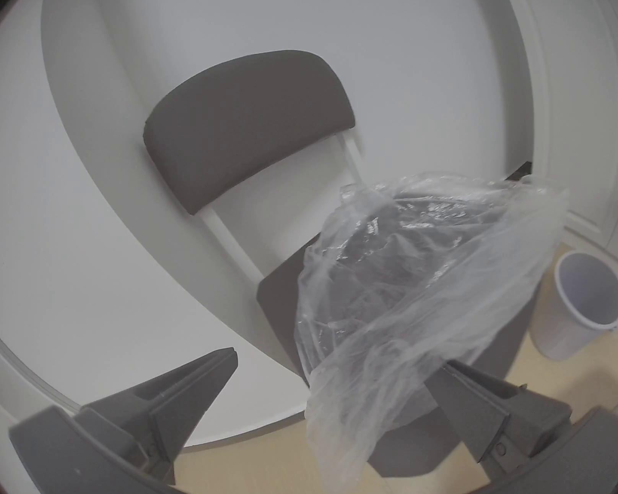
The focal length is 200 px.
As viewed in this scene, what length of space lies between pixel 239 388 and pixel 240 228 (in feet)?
1.16

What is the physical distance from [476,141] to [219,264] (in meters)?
0.97

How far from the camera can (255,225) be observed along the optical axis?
1.582ft

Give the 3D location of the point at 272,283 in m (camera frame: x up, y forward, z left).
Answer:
(-0.068, 0.362, 0.069)

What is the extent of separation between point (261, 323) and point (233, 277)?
0.10 meters

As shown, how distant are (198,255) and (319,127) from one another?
1.014 feet

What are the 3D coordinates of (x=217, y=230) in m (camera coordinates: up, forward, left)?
(0.030, 0.329, 0.159)

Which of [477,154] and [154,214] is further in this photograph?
[477,154]

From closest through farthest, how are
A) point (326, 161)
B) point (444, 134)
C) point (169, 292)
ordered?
point (169, 292), point (326, 161), point (444, 134)

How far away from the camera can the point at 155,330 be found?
0.21 metres

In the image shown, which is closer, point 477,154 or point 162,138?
point 162,138

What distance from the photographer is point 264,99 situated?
0.937 feet

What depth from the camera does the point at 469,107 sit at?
0.49 m

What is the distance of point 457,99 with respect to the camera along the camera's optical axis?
0.47 metres

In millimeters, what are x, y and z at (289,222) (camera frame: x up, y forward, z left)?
(63, 508, 50)

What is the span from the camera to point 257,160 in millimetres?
312

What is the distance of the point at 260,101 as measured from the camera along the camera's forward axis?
28.4 cm

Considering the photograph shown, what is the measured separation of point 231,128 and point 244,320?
30.6 cm

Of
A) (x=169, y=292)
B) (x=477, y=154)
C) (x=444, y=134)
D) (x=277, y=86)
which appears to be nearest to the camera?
(x=169, y=292)

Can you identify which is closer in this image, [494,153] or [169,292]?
[169,292]

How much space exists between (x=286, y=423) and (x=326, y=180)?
703 mm

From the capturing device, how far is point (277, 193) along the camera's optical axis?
466mm

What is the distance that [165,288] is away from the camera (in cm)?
19.9
